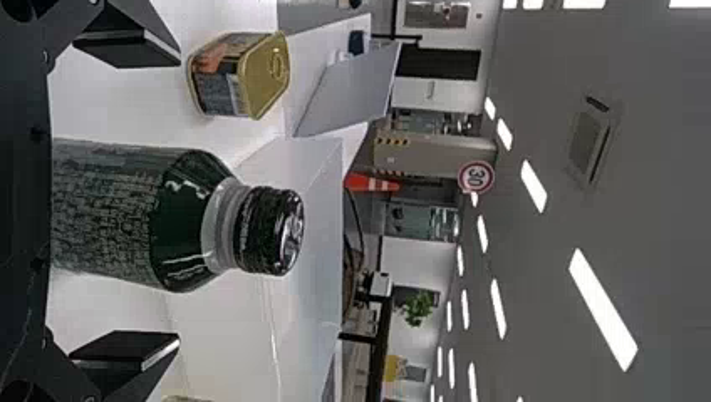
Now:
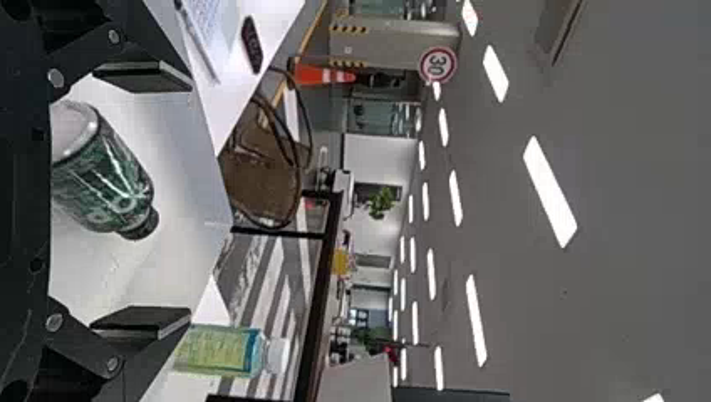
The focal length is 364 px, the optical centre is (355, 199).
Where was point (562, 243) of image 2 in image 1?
[623, 366]
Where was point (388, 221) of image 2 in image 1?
[424, 329]
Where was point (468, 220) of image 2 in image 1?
[513, 333]
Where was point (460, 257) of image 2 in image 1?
[506, 374]
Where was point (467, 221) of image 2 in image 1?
[511, 335]
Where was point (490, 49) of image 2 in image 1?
[526, 163]
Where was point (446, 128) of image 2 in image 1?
[486, 234]
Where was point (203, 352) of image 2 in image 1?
out of view
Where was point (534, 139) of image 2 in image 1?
[579, 252]
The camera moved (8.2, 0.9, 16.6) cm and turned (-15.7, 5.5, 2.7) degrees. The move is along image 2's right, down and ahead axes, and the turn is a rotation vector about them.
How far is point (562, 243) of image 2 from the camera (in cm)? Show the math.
In image 1: (623, 366)
Lens distortion: small
Without the rotation = (623, 366) rotated by (15.7, -5.5, -2.7) degrees = (560, 240)
Shift in y = 240 − 243 = -3 px, too small to triangulate
Estimated depth ≈ 312.1 cm
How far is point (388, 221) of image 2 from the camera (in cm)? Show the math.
In image 1: (424, 329)
Lens distortion: small
Without the rotation = (424, 329) rotated by (15.7, -5.5, -2.7) degrees = (389, 221)
Shift in x = 389 − 388 = 1 px, too small to triangulate
Estimated depth ≈ 1159.1 cm
